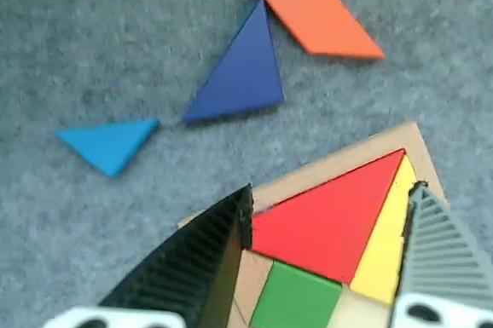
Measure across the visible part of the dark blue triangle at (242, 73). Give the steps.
Actual size: about 3.4 cm
Opposite edges: (220, 59), (283, 99)
Size in pixels = sqrt((283 - 220)^2 + (99 - 59)^2) = 75 px
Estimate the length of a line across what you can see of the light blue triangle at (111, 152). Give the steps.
Actual size: about 2.4 cm
Opposite edges: (108, 124), (114, 175)
Size in pixels = sqrt((114 - 108)^2 + (175 - 124)^2) = 51 px
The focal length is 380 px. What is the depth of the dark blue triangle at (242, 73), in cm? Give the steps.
Depth = focal length * actual size / size in pixels = 380 * 3.4 / 75 = 17.2 cm
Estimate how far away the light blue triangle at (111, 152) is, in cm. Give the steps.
Depth = focal length * actual size / size in pixels = 380 * 2.4 / 51 = 17.9 cm
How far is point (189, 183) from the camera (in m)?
0.19
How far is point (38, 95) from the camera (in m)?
0.19
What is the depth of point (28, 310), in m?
0.20
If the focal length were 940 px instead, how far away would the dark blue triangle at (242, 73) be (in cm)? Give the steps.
Depth = focal length * actual size / size in pixels = 940 * 3.4 / 75 = 42.6 cm
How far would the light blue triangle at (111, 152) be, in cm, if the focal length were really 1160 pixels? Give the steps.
Depth = focal length * actual size / size in pixels = 1160 * 2.4 / 51 = 54.6 cm
